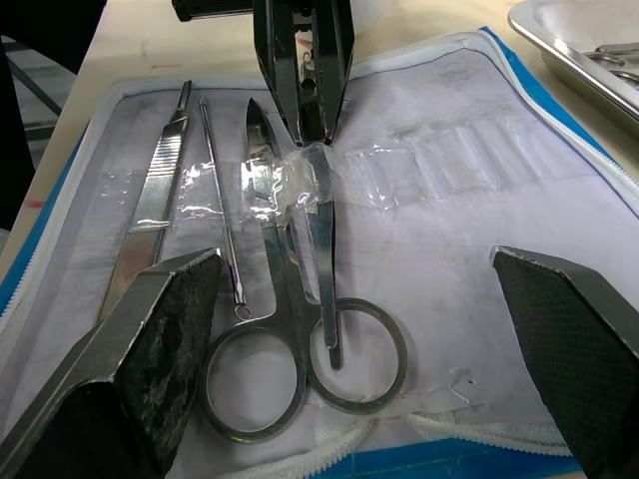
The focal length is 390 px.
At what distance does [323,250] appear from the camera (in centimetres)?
10.4

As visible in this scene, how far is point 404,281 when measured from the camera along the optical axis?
0.10 meters

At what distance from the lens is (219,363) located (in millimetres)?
88

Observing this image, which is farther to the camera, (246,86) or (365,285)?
(246,86)

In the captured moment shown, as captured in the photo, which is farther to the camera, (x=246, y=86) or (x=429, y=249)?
(x=246, y=86)

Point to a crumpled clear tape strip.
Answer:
(295, 180)

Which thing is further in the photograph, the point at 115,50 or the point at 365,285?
the point at 115,50

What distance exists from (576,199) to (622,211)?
12 mm

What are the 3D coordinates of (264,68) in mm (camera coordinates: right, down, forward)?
(-19, -58, 134)

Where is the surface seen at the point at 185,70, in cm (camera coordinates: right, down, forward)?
(-6.8, -8.5, 19.7)

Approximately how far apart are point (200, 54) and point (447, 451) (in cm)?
21.6

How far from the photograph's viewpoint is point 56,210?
4.54 inches

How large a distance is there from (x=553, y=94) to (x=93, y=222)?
0.18 m

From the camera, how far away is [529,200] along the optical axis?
0.381 feet

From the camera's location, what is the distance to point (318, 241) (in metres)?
0.11

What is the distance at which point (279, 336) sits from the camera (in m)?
0.09

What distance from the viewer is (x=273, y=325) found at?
0.304 feet

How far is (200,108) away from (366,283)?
10.2 centimetres
